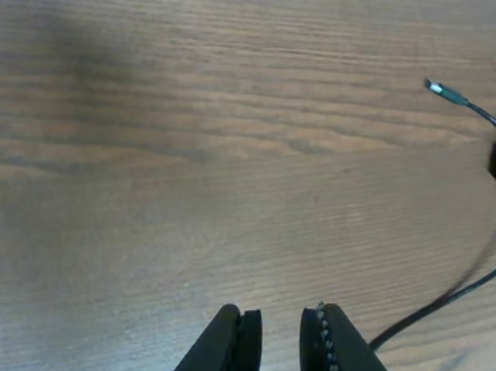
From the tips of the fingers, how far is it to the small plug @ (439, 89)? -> 14.7 in.
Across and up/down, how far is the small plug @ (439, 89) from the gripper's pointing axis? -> Right: 6.0 in, down: 1.4 in.
